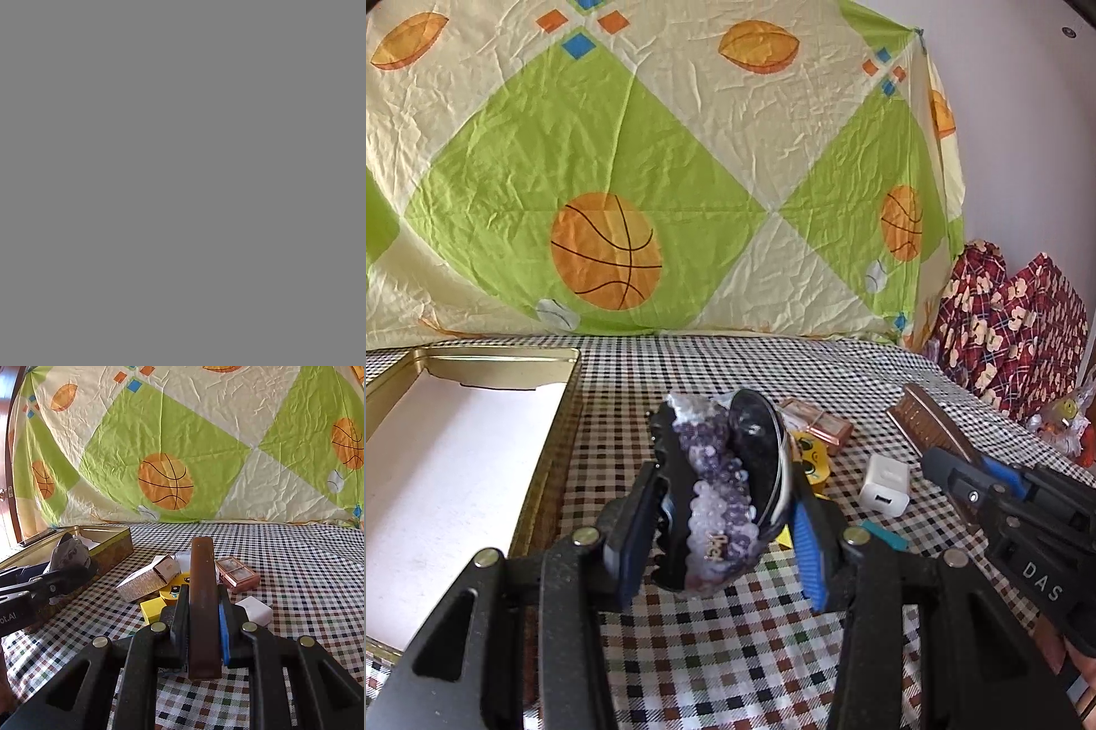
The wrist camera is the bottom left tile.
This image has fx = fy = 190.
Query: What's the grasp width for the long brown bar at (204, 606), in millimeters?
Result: I'd estimate 15 mm.
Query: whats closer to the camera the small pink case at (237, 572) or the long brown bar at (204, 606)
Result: Closer: the long brown bar
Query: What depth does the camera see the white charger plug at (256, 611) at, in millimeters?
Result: 178 mm.
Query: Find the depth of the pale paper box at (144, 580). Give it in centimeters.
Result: Looks like 20.0 cm.
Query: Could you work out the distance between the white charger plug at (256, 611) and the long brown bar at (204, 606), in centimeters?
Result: That's roughly 10.5 cm.
